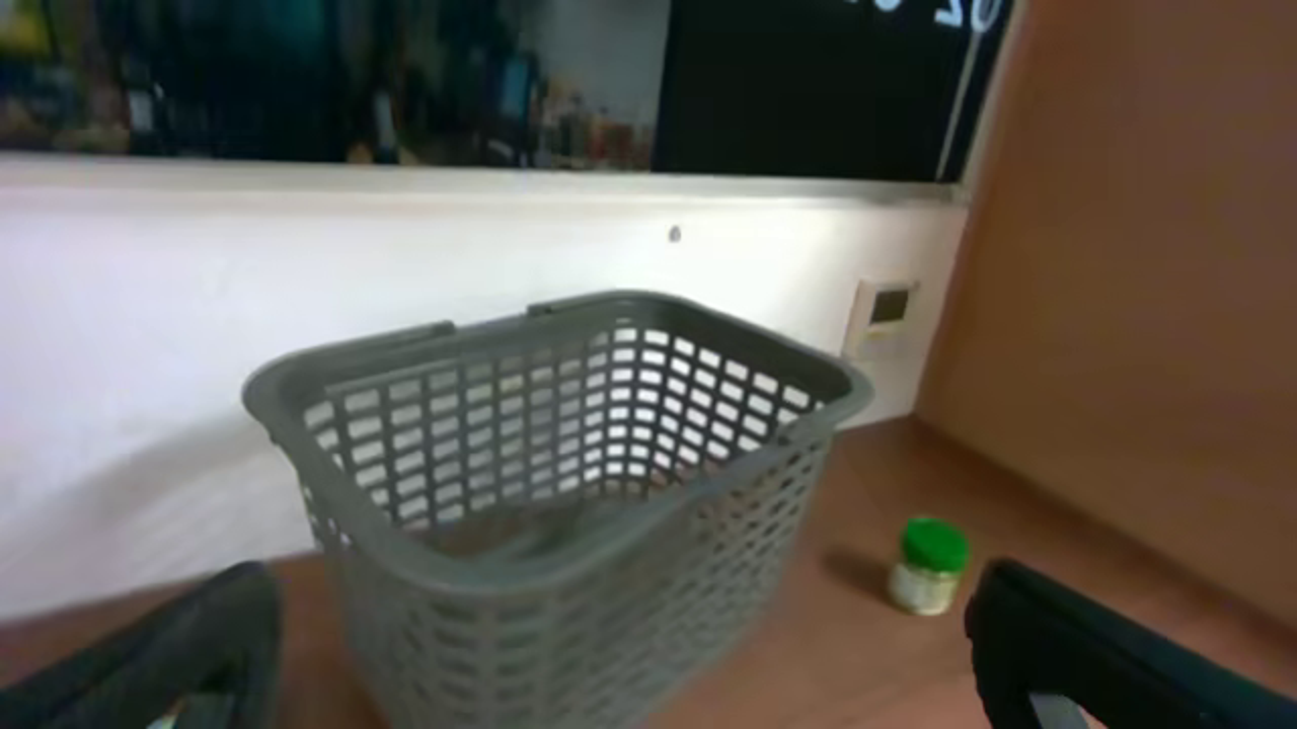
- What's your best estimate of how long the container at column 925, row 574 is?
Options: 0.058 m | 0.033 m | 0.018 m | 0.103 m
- 0.103 m
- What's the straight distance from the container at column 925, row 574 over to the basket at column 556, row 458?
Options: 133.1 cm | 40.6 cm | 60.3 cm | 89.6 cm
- 40.6 cm
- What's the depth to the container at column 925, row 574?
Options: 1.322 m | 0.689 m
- 0.689 m
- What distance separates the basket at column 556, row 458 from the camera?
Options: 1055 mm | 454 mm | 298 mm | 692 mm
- 692 mm
